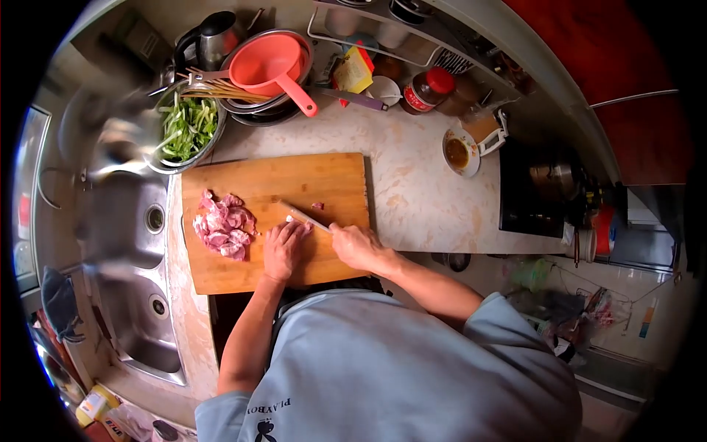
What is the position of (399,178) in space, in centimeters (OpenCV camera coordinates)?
(11.0, -11.3, 59.4)

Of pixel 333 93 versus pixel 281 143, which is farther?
pixel 333 93

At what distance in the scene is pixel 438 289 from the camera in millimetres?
362

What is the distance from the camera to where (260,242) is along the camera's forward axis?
1.565 ft

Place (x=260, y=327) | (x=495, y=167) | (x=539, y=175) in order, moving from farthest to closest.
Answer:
(x=495, y=167)
(x=539, y=175)
(x=260, y=327)

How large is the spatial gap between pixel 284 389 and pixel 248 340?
0.153 metres

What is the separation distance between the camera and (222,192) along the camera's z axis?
17.74 inches

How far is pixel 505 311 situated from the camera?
26.5 cm

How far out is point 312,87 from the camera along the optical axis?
0.546 metres

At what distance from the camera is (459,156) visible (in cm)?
63.5

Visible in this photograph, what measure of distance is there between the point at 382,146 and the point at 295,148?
23.4 cm

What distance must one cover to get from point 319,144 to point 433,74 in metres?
0.341

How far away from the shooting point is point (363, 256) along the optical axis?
404mm

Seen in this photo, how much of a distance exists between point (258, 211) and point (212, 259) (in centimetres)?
16.5

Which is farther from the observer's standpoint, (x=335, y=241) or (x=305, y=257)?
(x=305, y=257)

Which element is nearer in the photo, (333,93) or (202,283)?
(202,283)

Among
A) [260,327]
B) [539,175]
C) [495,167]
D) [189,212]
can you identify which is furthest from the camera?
[495,167]

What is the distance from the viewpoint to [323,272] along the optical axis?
0.525 m

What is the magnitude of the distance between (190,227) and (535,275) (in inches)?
64.36

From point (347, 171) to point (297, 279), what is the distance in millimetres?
276

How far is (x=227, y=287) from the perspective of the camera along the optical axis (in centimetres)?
46.5

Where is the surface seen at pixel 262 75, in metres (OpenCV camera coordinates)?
(-0.229, -0.348, 0.428)

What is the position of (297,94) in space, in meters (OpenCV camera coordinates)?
(-0.107, -0.221, 0.345)
